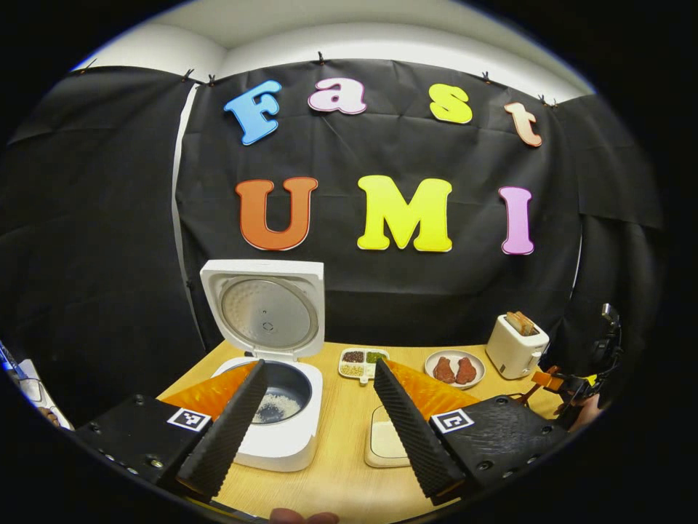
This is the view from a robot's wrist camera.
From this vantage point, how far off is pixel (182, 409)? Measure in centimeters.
Around 5.7 cm
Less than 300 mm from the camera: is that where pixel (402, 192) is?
Nope
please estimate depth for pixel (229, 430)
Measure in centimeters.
Around 6.2 cm
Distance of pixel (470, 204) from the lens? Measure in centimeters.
Around 70.9 cm
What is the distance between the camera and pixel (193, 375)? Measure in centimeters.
Around 45.5 cm
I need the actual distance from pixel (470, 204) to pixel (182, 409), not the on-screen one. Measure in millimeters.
Around 867 mm
